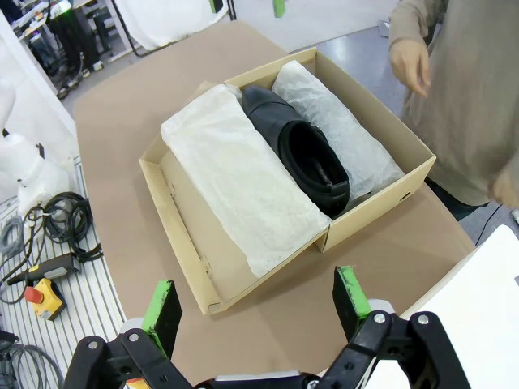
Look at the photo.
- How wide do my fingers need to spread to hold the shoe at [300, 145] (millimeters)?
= 72
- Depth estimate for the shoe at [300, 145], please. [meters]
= 0.430
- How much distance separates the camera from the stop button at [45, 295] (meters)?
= 0.555
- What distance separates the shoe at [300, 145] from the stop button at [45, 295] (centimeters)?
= 67.5
